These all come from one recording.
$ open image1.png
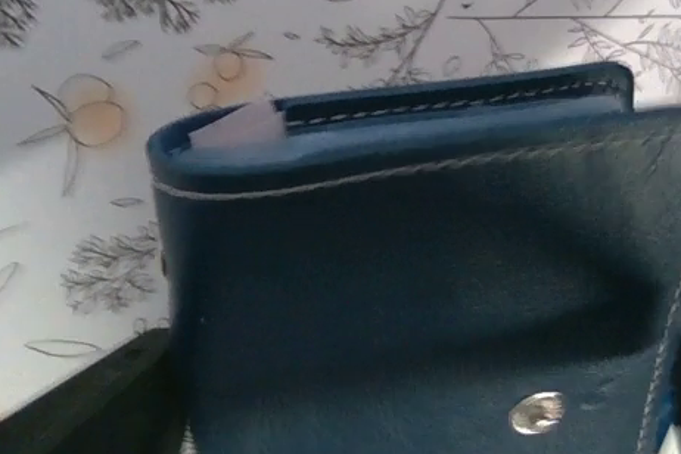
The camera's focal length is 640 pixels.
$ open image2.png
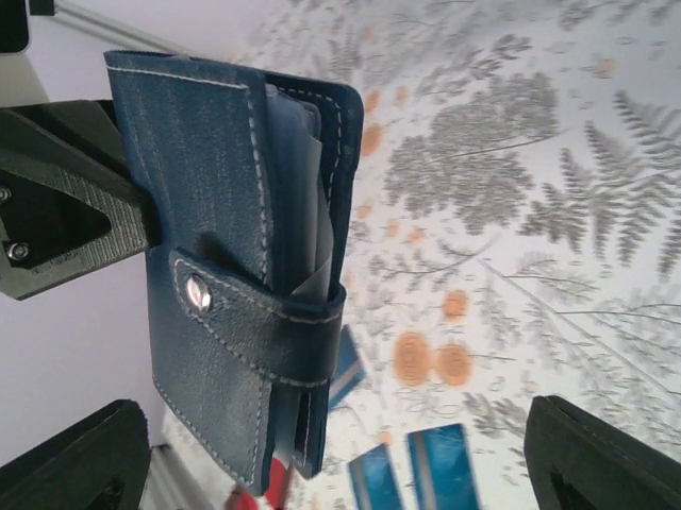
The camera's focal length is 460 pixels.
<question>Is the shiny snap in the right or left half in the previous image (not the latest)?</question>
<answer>right</answer>
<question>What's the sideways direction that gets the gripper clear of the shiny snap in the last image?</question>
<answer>right</answer>
